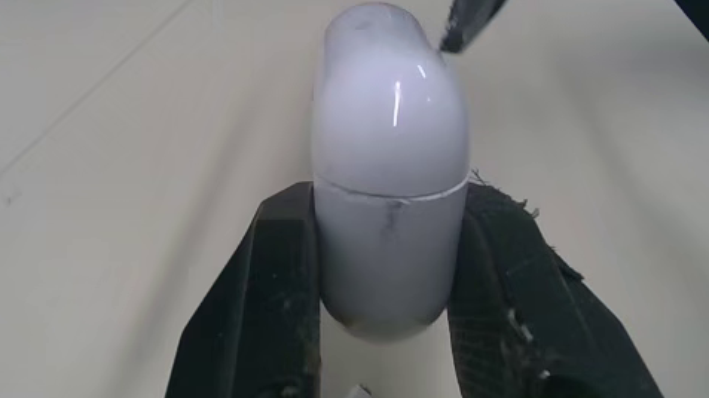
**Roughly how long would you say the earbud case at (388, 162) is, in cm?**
Approx. 4.8 cm.

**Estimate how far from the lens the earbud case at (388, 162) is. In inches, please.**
Approx. 2.7 in.

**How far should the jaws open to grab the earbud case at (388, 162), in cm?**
Approx. 2.0 cm.

